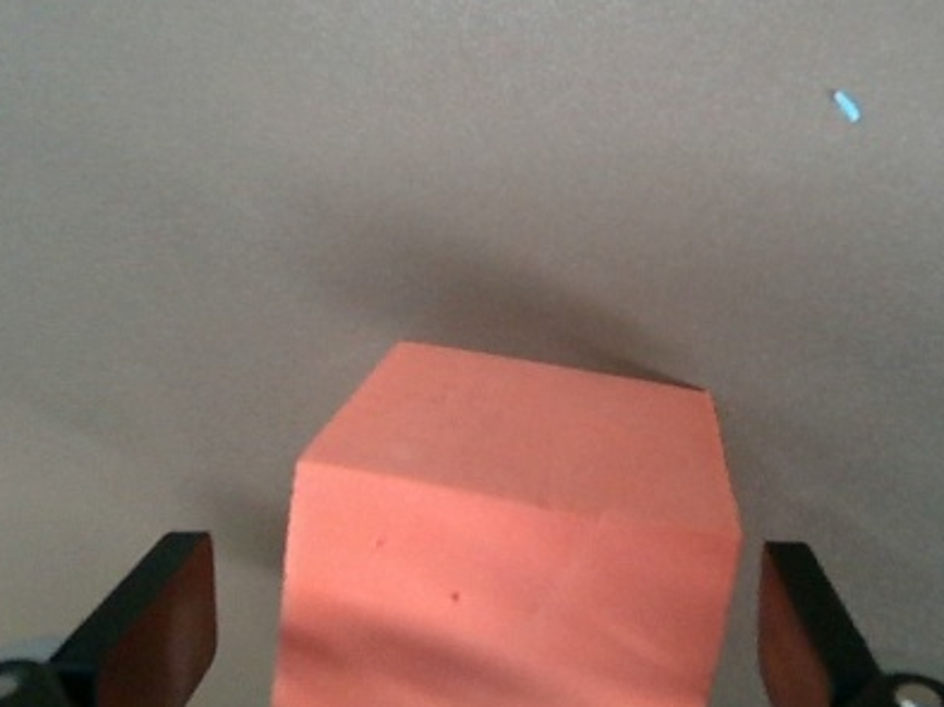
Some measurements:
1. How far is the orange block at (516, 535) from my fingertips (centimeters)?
The gap is 4.3 centimeters.
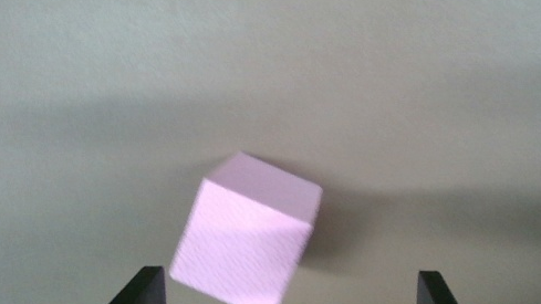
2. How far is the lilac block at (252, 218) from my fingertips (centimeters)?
The gap is 6.0 centimeters.
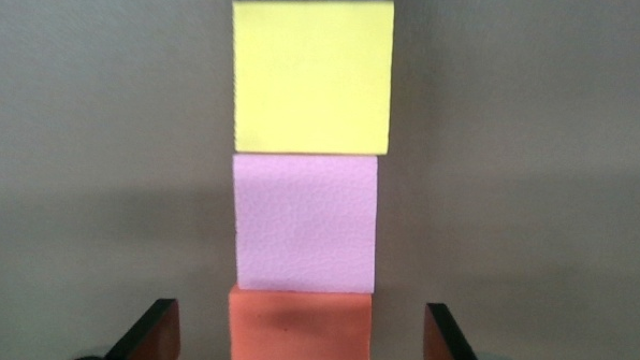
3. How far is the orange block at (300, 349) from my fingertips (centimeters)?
The gap is 2.9 centimeters.
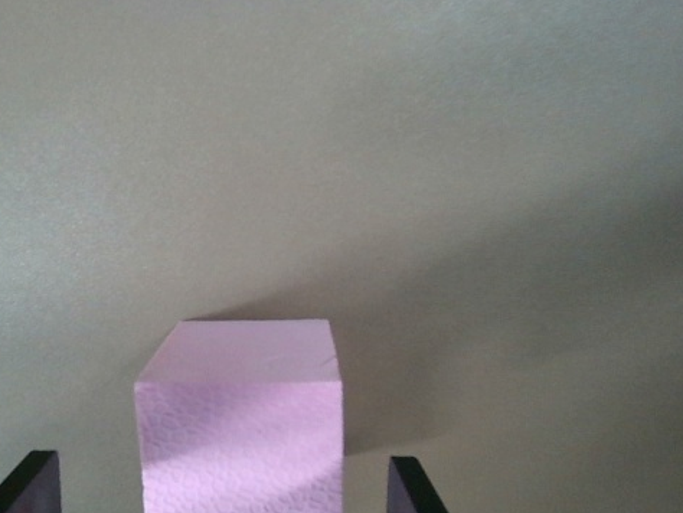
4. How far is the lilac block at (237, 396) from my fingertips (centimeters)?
The gap is 2.8 centimeters.
